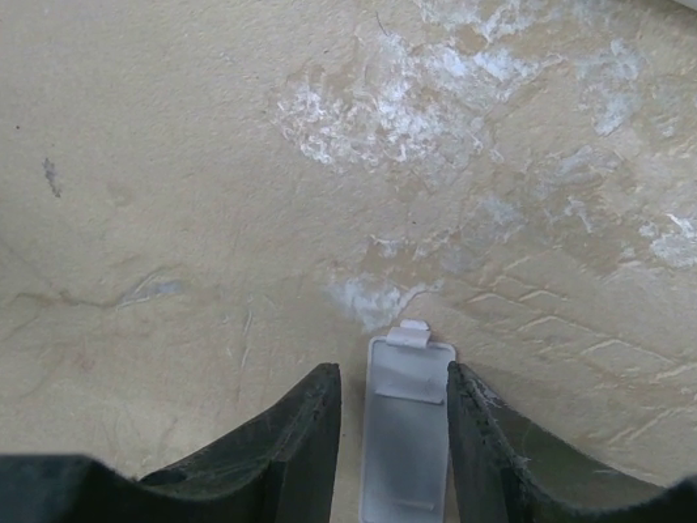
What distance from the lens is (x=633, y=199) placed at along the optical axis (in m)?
0.132

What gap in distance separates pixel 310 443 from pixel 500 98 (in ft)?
0.316

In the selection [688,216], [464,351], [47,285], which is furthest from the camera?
[47,285]

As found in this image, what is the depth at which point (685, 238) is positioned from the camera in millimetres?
128

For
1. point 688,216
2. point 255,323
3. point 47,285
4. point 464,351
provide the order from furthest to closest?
point 47,285
point 255,323
point 464,351
point 688,216

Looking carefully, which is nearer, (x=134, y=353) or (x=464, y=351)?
(x=464, y=351)

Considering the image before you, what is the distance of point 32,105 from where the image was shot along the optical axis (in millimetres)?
190

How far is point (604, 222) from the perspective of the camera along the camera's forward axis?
13.4cm

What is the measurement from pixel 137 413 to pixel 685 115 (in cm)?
17.7

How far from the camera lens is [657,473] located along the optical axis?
13.3cm

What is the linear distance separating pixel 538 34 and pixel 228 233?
3.92 inches

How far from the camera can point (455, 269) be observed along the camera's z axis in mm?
147

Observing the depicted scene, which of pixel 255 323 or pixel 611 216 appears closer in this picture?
pixel 611 216

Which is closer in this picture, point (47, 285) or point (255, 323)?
point (255, 323)

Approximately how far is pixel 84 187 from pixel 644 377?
17.2 cm

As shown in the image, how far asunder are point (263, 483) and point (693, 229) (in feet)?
0.373

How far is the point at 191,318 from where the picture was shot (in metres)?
0.176

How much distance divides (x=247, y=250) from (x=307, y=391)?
61 millimetres

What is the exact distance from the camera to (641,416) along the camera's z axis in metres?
0.134

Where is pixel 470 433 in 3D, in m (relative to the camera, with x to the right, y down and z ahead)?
(0.022, 0.031, 0.098)

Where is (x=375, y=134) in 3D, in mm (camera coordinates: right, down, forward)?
(8, -34, 152)

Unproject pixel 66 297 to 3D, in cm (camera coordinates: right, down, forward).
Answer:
(-9.1, 1.2, 19.1)

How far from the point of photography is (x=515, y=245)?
0.142m
